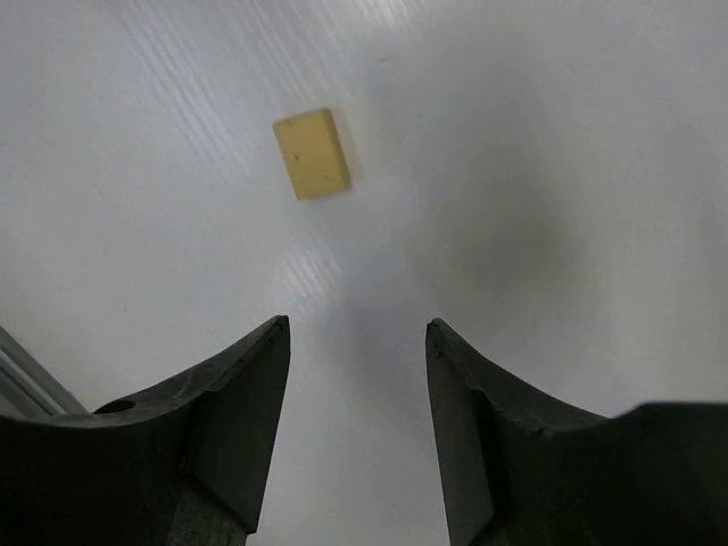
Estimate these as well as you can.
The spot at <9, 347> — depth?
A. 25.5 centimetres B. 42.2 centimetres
A. 25.5 centimetres
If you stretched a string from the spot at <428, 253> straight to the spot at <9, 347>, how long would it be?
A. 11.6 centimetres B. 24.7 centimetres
B. 24.7 centimetres
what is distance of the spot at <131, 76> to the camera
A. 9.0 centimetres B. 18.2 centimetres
B. 18.2 centimetres
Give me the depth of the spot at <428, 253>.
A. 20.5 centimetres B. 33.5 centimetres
A. 20.5 centimetres
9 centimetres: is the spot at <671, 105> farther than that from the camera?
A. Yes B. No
A. Yes
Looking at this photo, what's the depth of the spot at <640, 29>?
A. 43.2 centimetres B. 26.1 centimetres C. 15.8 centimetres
C. 15.8 centimetres
